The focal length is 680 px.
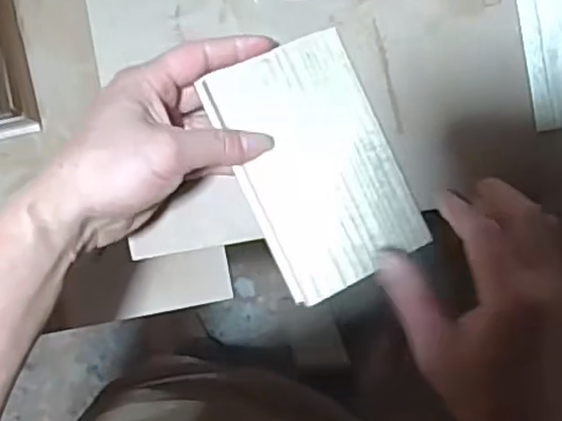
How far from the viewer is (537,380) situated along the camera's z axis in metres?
0.359

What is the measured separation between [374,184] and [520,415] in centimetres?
17.1

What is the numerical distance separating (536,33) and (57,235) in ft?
1.118

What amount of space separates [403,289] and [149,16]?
0.847 feet

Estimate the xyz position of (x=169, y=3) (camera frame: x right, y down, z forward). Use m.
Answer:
(-0.078, -0.144, 0.479)

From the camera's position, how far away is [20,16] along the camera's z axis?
2.031ft

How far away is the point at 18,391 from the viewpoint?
1.336m

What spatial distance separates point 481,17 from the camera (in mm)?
466

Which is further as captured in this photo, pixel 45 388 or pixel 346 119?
pixel 45 388

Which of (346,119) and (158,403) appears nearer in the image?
(346,119)

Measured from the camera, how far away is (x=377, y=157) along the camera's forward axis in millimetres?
454

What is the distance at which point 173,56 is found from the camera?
420 mm

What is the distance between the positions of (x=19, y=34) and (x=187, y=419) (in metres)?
0.372

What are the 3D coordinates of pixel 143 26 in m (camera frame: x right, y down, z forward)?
(-0.095, -0.128, 0.478)

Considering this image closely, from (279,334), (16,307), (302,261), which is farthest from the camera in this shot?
(279,334)

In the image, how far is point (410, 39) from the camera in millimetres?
470

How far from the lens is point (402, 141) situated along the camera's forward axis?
0.473m

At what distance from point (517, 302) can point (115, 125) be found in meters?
0.241

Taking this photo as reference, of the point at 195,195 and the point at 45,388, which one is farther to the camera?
the point at 45,388

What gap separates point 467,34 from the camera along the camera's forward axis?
467 millimetres

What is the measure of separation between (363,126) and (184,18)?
0.481 feet

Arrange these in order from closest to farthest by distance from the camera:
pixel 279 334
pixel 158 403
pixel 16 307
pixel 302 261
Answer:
1. pixel 16 307
2. pixel 302 261
3. pixel 158 403
4. pixel 279 334

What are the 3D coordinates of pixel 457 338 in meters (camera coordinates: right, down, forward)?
(0.099, 0.072, 0.375)
